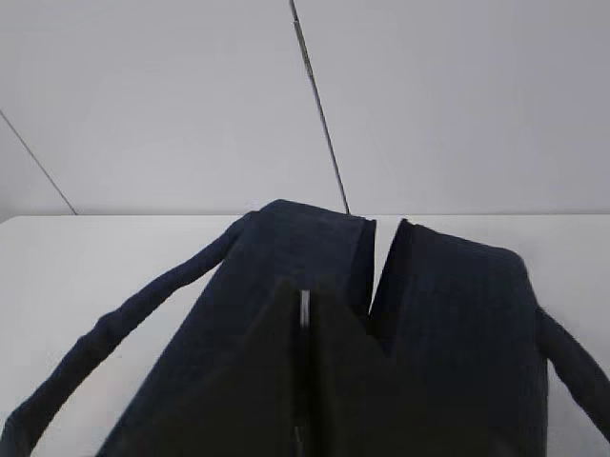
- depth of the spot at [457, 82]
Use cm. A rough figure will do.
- It's roughly 37 cm from the lens.
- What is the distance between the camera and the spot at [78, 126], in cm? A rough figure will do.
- Its depth is about 53 cm.
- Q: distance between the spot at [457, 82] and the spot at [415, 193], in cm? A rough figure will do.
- Somewhere around 12 cm.
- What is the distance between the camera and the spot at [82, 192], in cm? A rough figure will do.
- Looks like 61 cm.
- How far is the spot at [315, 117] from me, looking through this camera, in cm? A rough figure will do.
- Estimated at 43 cm.
